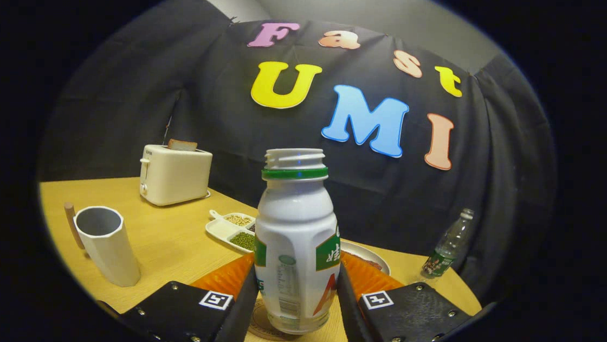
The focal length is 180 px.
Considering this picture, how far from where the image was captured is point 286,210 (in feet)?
0.29

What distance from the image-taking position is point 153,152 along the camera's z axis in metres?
0.33

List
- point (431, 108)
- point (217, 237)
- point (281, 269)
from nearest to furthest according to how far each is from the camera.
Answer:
point (281, 269), point (217, 237), point (431, 108)

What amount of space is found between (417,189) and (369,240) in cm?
32.5

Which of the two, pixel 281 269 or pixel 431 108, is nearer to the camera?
pixel 281 269

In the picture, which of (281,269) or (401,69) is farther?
(401,69)

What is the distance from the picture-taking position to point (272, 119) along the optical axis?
2.407 feet

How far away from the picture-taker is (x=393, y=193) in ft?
2.17

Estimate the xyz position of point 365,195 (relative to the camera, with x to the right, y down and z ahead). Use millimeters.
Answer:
(251, 111, 680)

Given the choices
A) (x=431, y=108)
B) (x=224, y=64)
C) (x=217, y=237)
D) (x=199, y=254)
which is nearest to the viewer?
(x=199, y=254)

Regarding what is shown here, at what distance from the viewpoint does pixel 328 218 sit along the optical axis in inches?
3.70

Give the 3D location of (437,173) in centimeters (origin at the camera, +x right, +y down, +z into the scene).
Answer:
(60.1, -0.1, 63.2)

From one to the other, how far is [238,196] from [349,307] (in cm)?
76.0

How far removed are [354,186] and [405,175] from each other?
233 mm

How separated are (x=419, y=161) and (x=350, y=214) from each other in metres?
0.40

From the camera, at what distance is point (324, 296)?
91mm

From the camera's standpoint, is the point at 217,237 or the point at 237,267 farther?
the point at 217,237

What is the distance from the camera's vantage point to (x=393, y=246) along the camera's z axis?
2.147 ft

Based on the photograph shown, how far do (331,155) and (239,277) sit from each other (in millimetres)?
651

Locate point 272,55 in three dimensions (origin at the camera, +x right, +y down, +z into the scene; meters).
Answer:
(-0.155, -0.711, 0.741)

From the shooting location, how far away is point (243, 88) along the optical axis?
0.75m

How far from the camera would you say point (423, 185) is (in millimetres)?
641

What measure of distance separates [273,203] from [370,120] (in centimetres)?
71.2
